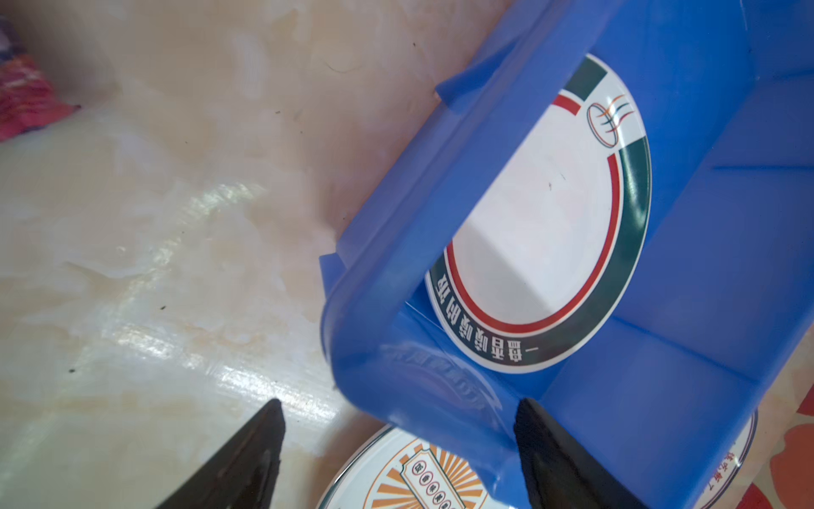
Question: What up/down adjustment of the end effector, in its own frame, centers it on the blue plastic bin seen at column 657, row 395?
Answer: The gripper should go 8.1 cm down.

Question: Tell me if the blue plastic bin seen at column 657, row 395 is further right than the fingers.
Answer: Yep

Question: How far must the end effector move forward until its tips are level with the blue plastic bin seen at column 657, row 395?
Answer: About 6.7 cm along the axis.

